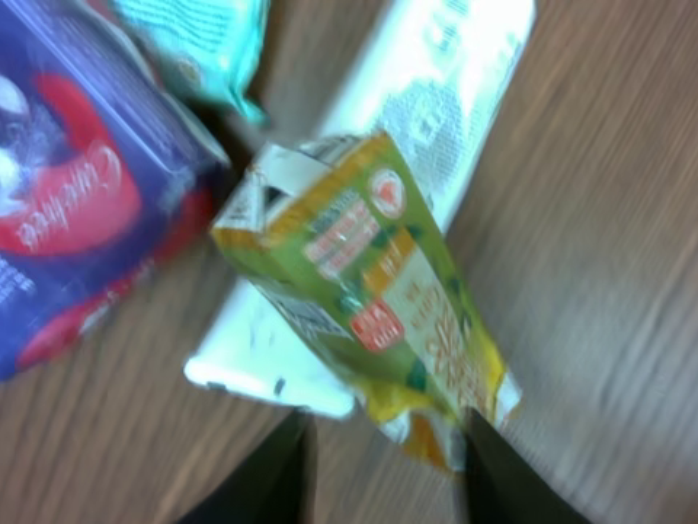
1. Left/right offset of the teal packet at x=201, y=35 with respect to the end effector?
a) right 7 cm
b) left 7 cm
b
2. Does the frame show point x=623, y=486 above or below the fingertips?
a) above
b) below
b
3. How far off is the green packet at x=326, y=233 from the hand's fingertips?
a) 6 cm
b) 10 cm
a
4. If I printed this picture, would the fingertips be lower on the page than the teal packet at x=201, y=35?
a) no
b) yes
b
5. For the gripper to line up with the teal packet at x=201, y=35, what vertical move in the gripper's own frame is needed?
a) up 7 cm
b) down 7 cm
a
